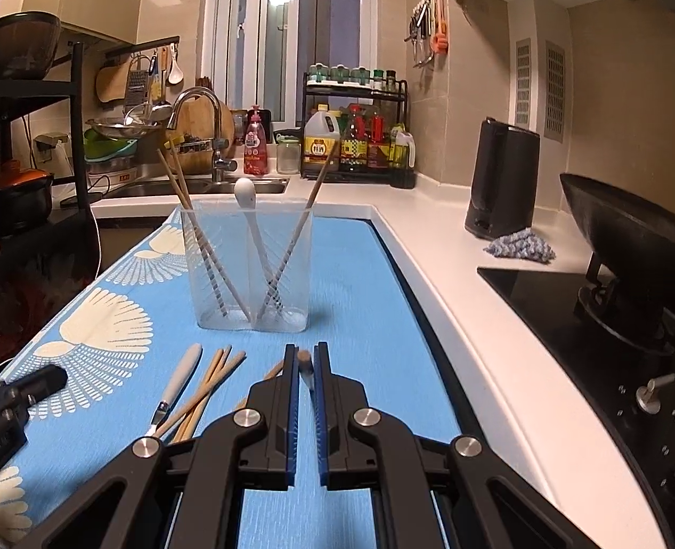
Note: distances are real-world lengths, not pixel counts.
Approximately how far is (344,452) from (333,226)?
70.8cm

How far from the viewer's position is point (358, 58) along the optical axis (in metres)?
1.223

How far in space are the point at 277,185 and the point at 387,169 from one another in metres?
0.423

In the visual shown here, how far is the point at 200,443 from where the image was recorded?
6.6 cm

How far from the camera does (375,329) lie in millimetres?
410

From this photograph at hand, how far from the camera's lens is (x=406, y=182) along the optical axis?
1.100m

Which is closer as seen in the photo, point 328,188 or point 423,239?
point 423,239

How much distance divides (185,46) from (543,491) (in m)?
1.632

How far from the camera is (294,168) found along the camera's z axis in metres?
1.270

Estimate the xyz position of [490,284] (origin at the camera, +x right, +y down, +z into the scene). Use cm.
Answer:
(21.9, 1.4, 43.1)

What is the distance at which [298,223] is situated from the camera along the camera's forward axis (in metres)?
0.345

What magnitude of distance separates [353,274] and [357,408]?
0.461m

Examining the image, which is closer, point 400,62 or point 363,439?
point 363,439

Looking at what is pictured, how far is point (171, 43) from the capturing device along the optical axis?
1016mm

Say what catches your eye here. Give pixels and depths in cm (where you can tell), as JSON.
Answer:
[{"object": "white-handled utensil", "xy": [182, 372], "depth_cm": 29.5}, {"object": "white spoon", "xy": [247, 194], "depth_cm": 32.3}, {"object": "clear holder", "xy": [247, 272]}]

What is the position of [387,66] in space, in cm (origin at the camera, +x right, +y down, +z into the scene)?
(23.2, -87.2, 117.0)

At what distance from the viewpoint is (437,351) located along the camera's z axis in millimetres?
368

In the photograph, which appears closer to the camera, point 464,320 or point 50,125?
point 464,320
